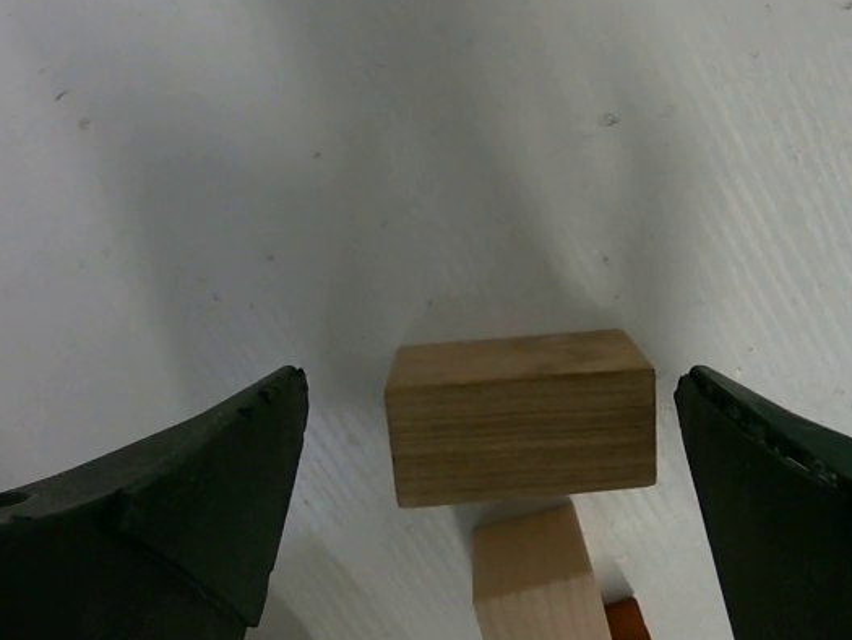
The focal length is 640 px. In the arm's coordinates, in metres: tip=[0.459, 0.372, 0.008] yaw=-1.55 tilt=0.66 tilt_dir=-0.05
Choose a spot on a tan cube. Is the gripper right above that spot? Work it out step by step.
Tan cube: at (541, 415)
Going straight down, the gripper lands at: (491, 381)
Error right in the image ≈ 0.010 m
Error up in the image ≈ -0.003 m
Image right, in the arm's axes = (cos(yaw), sin(yaw)) = (cos(-1.55), sin(-1.55)) = (0.021, -1.000)
Image up, in the arm's axes = (-sin(yaw), cos(yaw)) = (1.000, 0.021)
Move = error right × image right + error up × image up = 0.010 × (0.021, -1.000) + (-0.003) × (1.000, 0.021) = (-0.003, -0.010) m
Target = tip + move = (0.459, 0.372) + (-0.003, -0.010) = (0.456, 0.362) m
Length of the move = √((-0.003)² + (-0.010)²) = 0.010 m
Lined up (within 0.02 m)? 0.010 < 0.02, so yes
